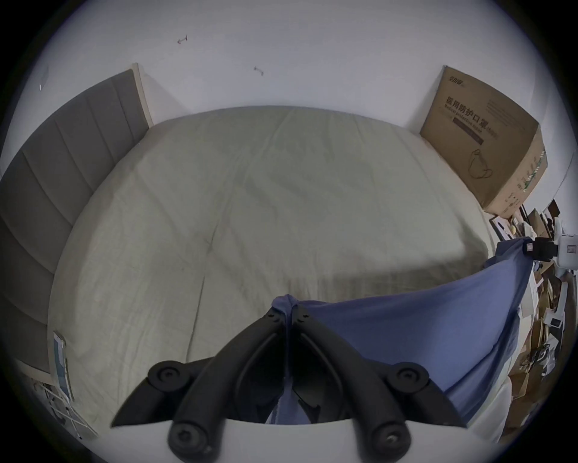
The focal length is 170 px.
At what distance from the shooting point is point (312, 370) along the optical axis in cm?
6.6

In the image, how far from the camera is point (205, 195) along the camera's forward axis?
29.3 cm

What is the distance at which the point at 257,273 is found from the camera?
22.1 centimetres

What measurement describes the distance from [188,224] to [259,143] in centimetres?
28.1

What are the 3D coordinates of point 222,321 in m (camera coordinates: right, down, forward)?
(-0.082, 0.110, 0.182)

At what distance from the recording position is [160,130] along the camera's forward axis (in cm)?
52.0

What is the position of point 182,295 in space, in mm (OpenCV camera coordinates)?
(-145, 85, 194)

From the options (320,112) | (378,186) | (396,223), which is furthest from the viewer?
(320,112)

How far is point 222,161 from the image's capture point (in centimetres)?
35.6

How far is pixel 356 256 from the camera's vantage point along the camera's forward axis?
24.4cm

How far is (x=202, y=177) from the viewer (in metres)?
0.322

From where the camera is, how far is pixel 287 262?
9.17 inches

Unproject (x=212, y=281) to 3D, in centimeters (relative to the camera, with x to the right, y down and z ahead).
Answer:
(-10.3, 6.6, 20.9)

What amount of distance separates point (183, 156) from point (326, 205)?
39.0cm

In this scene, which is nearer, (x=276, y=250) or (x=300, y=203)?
(x=276, y=250)

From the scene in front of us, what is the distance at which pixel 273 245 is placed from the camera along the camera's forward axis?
9.67 inches

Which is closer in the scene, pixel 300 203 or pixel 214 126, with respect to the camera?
pixel 300 203

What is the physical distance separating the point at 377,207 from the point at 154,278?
0.408 meters

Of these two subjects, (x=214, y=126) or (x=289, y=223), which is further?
(x=214, y=126)

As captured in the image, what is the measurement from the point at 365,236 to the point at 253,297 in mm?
198

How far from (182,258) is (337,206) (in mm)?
272

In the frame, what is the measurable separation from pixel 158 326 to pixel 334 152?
0.504 metres

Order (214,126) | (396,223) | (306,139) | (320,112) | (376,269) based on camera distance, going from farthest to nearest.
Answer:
1. (320,112)
2. (214,126)
3. (306,139)
4. (396,223)
5. (376,269)
